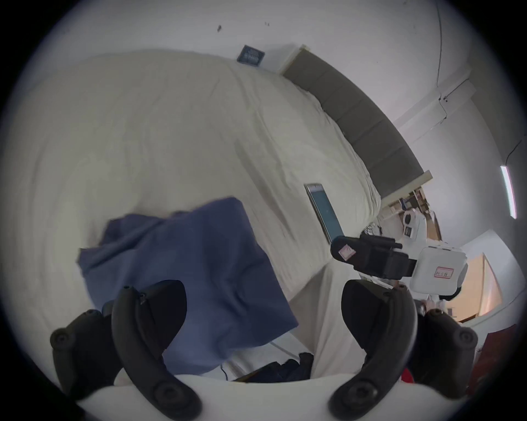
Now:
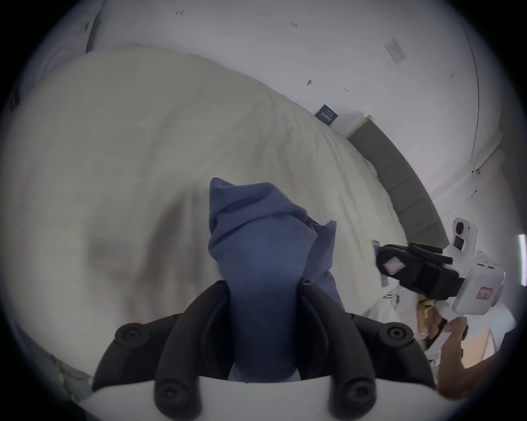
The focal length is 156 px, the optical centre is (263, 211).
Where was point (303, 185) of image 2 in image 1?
[158, 153]
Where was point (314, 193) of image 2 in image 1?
[180, 155]
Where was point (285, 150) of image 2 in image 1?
[143, 119]
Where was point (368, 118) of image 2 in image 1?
[302, 48]
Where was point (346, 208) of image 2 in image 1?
[249, 155]
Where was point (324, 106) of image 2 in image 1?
[246, 47]
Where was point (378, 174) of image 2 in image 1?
[322, 104]
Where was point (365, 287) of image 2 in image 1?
[291, 257]
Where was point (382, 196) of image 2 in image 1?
[329, 127]
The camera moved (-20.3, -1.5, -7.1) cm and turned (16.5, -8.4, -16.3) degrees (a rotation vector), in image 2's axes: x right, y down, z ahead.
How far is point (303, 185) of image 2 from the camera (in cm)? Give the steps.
In image 1: (158, 153)
Lens distortion: too large to triangulate
Depth by eye ≈ 33.2 cm
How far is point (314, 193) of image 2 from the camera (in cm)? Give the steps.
In image 1: (180, 155)
Lens distortion: too large to triangulate
Depth by eye ≈ 34.8 cm
